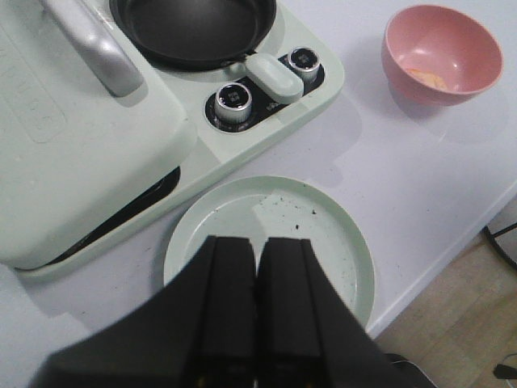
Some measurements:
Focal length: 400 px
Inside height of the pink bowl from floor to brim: 4.7 cm
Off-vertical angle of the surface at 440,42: 45°
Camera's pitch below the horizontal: 64°
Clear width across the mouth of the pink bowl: 12.8 cm
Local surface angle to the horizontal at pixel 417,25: 58°
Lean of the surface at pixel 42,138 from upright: 76°
